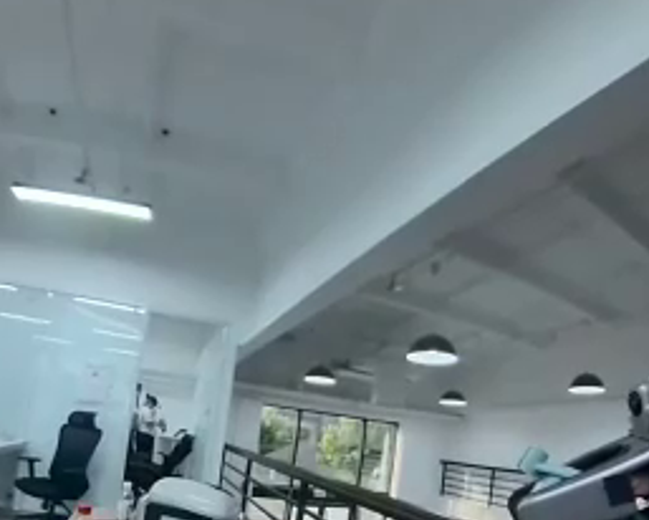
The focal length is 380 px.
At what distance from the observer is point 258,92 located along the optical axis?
3.187 meters

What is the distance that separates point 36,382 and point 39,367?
0.168 m

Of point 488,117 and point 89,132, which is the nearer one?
point 488,117

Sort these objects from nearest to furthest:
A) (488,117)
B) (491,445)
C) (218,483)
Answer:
(488,117) → (218,483) → (491,445)

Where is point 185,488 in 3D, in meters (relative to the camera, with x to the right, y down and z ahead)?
(-0.451, 0.738, 1.036)

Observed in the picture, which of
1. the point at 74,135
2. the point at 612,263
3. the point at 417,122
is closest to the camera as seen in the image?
the point at 417,122

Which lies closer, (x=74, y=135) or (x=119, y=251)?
(x=74, y=135)

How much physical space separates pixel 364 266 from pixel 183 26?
2.185 m

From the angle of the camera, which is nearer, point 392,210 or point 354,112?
point 392,210

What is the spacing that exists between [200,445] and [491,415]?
6272 millimetres

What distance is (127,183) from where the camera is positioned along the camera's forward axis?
4046 millimetres

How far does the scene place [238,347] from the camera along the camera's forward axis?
4.259 metres

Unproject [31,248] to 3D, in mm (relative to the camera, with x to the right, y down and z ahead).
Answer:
(-3276, -313, 3678)

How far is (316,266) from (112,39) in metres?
2.353

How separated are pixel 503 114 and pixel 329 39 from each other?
1841 millimetres

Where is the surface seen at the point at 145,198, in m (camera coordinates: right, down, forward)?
(-2.064, -0.806, 4.296)

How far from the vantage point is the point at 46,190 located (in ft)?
9.228

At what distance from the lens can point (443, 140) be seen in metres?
1.669

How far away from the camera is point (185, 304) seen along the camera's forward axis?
4166mm

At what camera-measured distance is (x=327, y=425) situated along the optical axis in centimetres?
679.6

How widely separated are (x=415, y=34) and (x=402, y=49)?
12.0cm

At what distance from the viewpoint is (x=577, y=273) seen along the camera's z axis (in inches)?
198.94

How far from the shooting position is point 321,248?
2.660 metres
